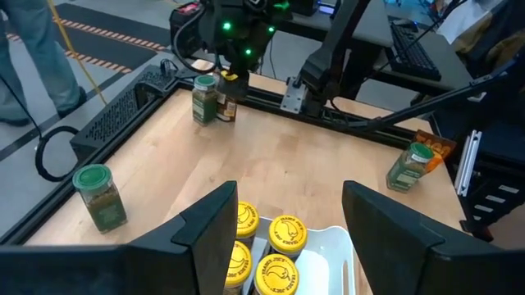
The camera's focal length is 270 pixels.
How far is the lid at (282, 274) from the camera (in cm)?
29.5
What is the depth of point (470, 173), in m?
0.601
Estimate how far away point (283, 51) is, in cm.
280.9
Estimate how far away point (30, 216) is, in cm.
38.6
